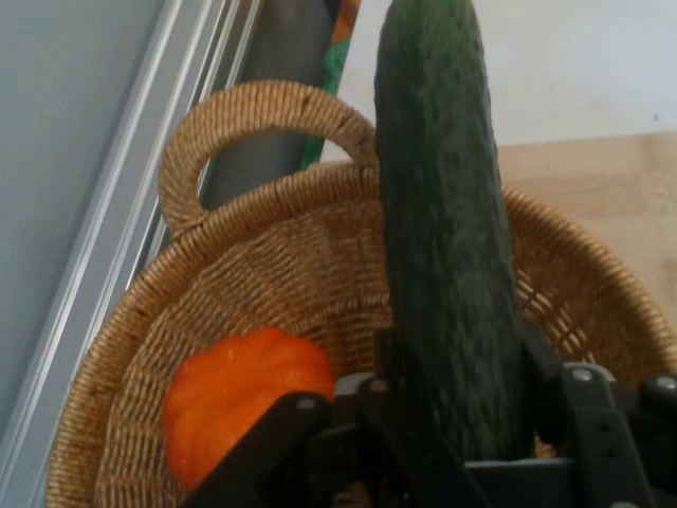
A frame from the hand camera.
Depth check: is pixel column 286, row 229 in front of pixel column 602, row 125 from the camera's point of view? Return a boolean. -> True
Taking depth into account, what's the distance between pixel column 522, row 87 and pixel column 509, row 167? -> 7.1 centimeters
Judging by depth only, is pixel column 222, row 279 nearer to the viewer than pixel column 509, row 167? Return a boolean. -> True
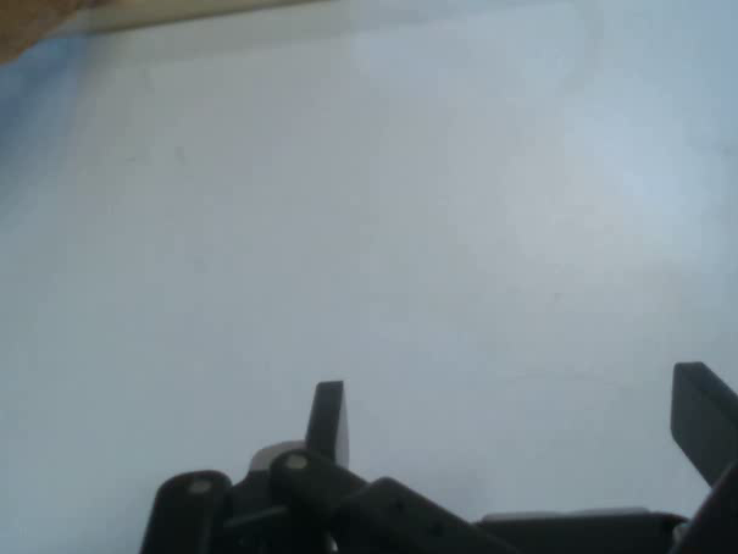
Depth check: is pixel column 268, row 297 in front of the wooden cutting board located at column 225, row 5 from the camera's point of view? Return a boolean. -> True
Taking depth into account, what's the distance between pixel column 260, row 182 and the wooden cutting board located at column 225, row 5? -> 9.9 centimeters
